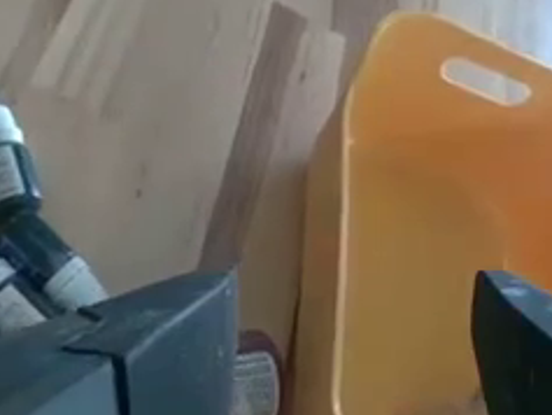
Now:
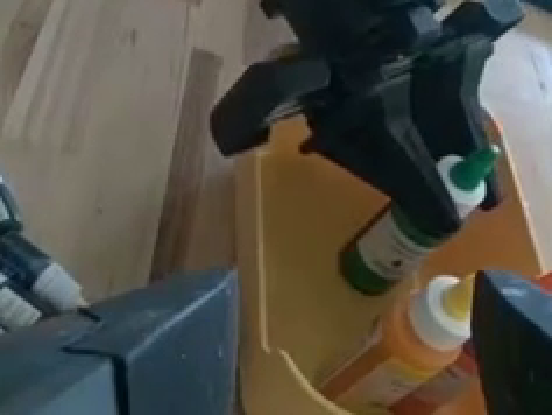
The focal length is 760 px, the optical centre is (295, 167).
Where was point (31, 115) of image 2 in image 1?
[71, 60]
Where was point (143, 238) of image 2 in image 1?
[189, 234]
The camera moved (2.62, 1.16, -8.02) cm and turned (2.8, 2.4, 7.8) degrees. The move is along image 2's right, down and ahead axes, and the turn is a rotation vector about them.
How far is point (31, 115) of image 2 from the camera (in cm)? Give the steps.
Same point in image 1: (71, 60)
Lens distortion: small
Without the rotation = (71, 60) rotated by (-2.8, -2.4, -7.8) degrees = (27, 130)
Shift in y = 130 - 115 = 15 px
Pixels from centre = 130 - 167 = -37 px
Depth = (focal length × move down - pixels from centre × move ahead) / shift = (760 × 1.16 - (-37) × (-8.02)) / 15 = (881.6 - 296.74) / 15 = 584.86 / 15 = 39.0 cm
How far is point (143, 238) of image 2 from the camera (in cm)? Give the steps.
Same point in image 1: (189, 234)
Lens distortion: small
Without the rotation = (189, 234) rotated by (-2.8, -2.4, -7.8) degrees = (168, 288)
Shift in y = 288 - 238 = 50 px
Pixels from centre = 288 - 167 = 121 px
Depth = (focal length × move down - pixels from centre × move ahead) / shift = (760 × 1.16 - 121 × (-8.02)) / 50 = (881.6 - (-970.42)) / 50 = 1852.02 / 50 = 37.0 cm
